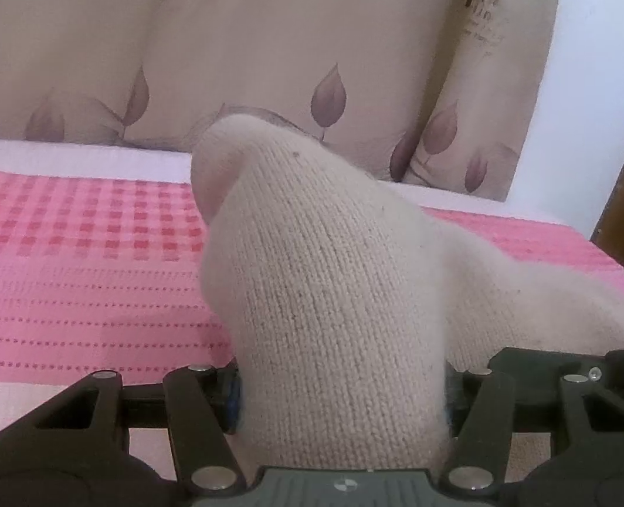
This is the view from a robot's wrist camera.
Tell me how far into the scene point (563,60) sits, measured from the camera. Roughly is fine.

roughly 0.68 m

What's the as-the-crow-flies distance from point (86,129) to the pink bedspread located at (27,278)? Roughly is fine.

roughly 0.32 m

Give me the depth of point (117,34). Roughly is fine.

roughly 0.47 m

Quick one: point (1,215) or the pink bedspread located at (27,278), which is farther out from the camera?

point (1,215)

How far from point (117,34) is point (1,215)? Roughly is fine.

roughly 0.28 m

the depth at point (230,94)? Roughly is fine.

roughly 0.56 m

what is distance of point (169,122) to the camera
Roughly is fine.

roughly 0.54 m

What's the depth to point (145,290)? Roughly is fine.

roughly 0.30 m

